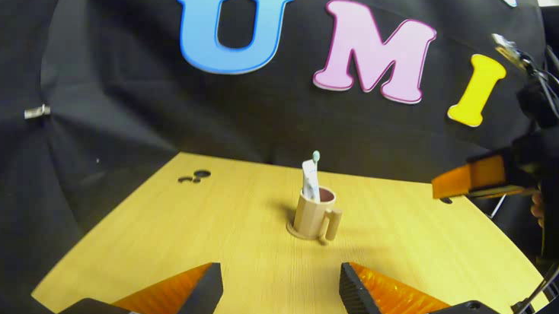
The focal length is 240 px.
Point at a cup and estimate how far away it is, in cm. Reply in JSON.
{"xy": [313, 213], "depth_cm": 47.5}
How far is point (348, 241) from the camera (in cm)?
49.6
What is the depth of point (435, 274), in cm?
37.2
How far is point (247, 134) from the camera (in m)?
0.75
